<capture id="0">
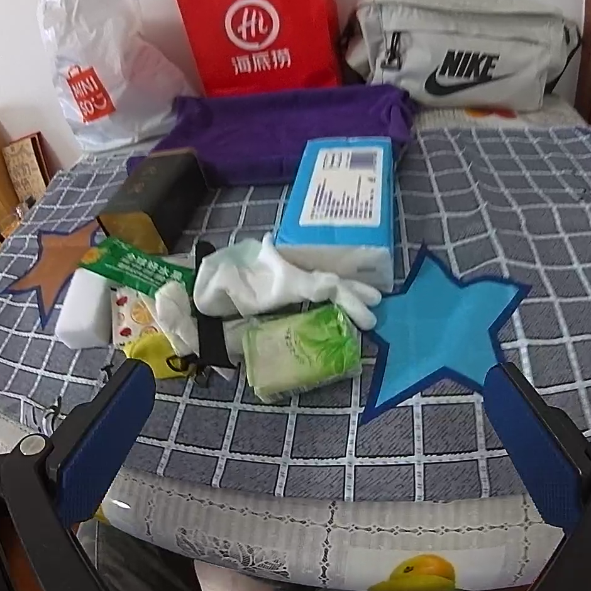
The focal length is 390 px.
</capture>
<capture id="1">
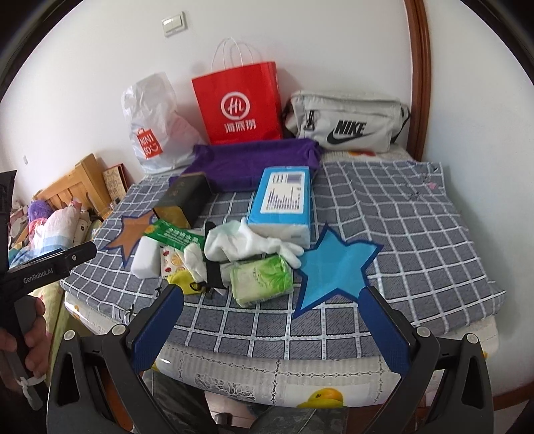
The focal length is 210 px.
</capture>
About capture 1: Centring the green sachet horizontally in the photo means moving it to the right.
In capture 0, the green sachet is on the left.
